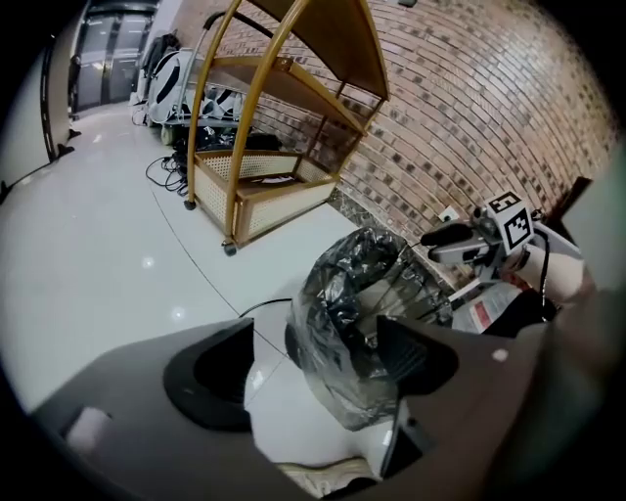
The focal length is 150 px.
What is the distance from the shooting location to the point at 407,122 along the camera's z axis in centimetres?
53.6

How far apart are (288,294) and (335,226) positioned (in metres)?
0.489

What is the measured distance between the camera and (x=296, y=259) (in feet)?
1.682

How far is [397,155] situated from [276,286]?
2.719 feet

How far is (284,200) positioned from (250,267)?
0.229 m

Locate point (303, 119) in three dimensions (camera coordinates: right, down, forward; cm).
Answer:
(-8.3, -80.0, 75.3)

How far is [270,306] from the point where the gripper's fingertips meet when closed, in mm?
302

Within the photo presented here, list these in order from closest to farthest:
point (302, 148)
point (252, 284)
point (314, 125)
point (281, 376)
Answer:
1. point (281, 376)
2. point (252, 284)
3. point (314, 125)
4. point (302, 148)

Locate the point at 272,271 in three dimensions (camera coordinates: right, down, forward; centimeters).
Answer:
(-13.6, 7.2, 43.8)

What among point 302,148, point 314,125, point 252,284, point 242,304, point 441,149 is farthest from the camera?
point 302,148

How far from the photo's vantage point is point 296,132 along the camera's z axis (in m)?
0.815

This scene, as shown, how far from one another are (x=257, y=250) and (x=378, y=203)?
0.699 m

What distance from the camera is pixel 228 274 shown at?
36.4 centimetres

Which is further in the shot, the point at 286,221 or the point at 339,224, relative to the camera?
the point at 339,224

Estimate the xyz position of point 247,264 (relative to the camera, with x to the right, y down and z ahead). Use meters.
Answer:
(-0.204, 0.050, 0.412)

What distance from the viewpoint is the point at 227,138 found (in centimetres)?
76.6

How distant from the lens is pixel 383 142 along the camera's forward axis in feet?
2.096

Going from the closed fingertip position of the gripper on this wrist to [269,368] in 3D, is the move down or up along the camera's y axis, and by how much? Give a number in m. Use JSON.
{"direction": "down", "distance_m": 0.213}

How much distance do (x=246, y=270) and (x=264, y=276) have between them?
0.175 feet

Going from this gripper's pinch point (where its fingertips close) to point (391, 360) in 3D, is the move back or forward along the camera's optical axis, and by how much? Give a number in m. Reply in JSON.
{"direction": "back", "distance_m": 0.047}

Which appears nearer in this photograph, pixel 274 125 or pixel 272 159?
pixel 272 159

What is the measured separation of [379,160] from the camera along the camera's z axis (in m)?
0.697

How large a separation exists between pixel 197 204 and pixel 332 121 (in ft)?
2.659

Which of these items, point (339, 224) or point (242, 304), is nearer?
point (242, 304)

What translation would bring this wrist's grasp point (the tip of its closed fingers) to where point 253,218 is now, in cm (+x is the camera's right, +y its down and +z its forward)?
(-17.6, -13.2, 26.4)

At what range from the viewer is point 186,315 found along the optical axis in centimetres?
25.0

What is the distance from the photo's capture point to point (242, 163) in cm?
52.3
